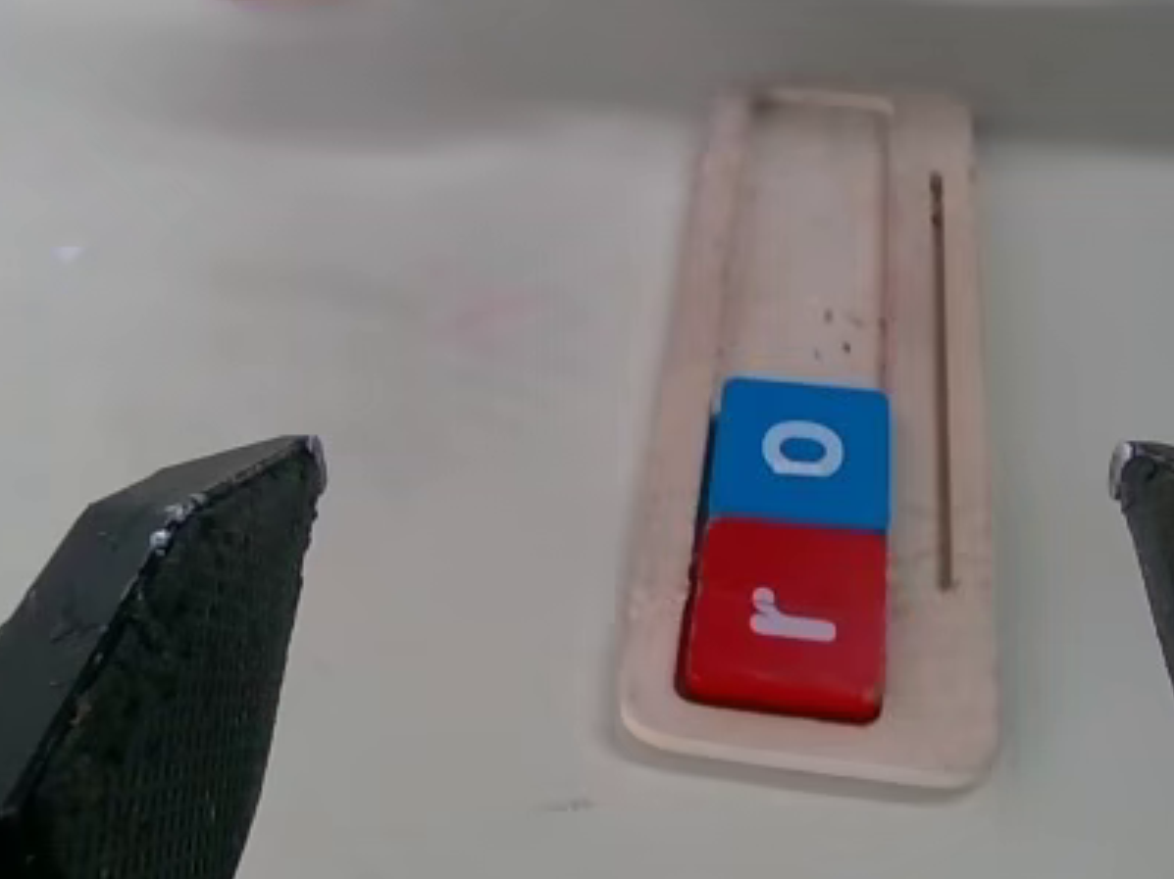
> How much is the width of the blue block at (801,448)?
3.0 centimeters
